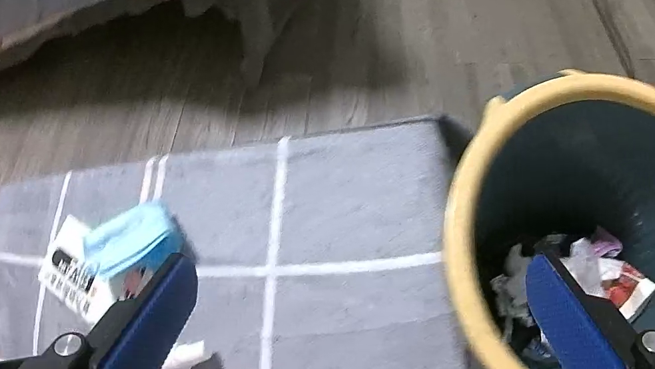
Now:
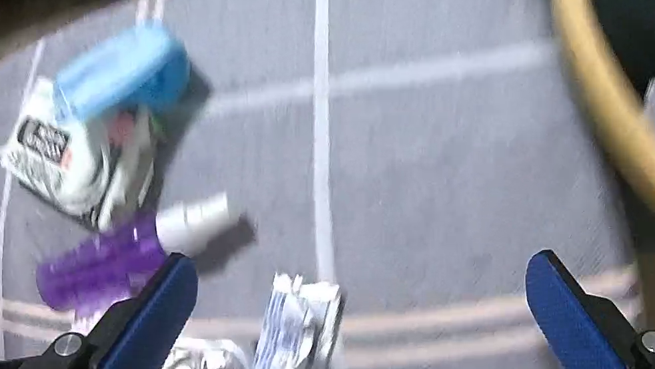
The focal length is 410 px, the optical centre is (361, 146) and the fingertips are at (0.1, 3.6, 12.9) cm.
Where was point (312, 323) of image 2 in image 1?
out of view
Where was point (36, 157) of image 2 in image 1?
[68, 284]
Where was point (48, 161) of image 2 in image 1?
[78, 290]
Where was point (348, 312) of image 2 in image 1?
out of view
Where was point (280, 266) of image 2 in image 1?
out of view
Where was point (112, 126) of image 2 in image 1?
[127, 280]
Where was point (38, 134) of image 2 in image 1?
[69, 265]
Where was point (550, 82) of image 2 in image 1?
[435, 284]
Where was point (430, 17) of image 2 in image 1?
[354, 223]
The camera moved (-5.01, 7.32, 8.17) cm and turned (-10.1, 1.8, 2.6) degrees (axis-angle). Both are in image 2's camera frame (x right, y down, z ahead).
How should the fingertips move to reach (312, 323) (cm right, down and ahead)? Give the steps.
In image 1: out of view, so can't triangulate
Depth ~ 16.5 cm
Right of the camera ~ -2.1 cm
Down from the camera ~ 7.7 cm
Offset = (right, down, depth) - fingertips = (-2.1, 7.7, 16.5) - (0.1, 3.6, 12.9) = (-2.2, 4.1, 3.6) cm
Would the fingertips close on that exact spot? no
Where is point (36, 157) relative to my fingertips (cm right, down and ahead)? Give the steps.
In image 1: (68, 284)
Lens distortion: too large to triangulate
Depth ~ 20.1 cm
Right of the camera ~ -20.7 cm
Down from the camera ~ 0.7 cm
Offset = (right, down, depth) - fingertips = (-20.7, 0.7, 20.1) - (0.1, 3.6, 12.9) = (-20.8, -2.9, 7.2) cm
Would the fingertips close on that exact spot? no
